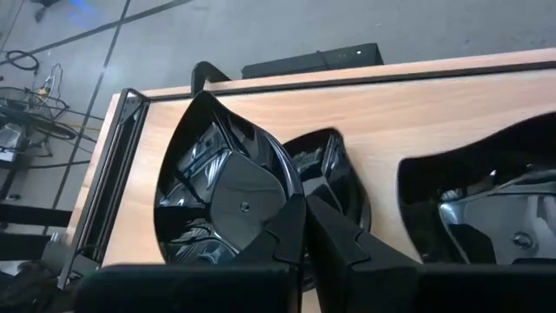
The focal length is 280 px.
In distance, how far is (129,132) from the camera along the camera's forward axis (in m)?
0.569

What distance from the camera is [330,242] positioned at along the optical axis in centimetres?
7.1

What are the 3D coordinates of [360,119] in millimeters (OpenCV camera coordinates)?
(58, -27, 198)

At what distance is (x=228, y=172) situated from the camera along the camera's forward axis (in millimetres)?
131

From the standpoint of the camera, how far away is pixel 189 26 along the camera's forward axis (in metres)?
2.045

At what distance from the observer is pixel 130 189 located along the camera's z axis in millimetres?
299

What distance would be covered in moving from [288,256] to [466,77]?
0.578 ft

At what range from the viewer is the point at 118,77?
7.678ft

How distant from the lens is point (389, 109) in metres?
0.190

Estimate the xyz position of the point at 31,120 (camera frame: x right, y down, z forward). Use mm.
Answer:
(-2304, -359, 2609)

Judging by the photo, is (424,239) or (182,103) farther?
(182,103)

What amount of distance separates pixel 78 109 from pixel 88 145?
1.751 ft

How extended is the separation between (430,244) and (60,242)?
679mm

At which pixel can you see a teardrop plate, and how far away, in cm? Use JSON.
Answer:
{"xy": [227, 200], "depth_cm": 13.0}

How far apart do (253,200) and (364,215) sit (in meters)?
0.068

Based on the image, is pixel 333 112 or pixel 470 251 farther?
pixel 333 112

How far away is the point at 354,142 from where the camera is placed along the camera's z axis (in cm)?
19.6
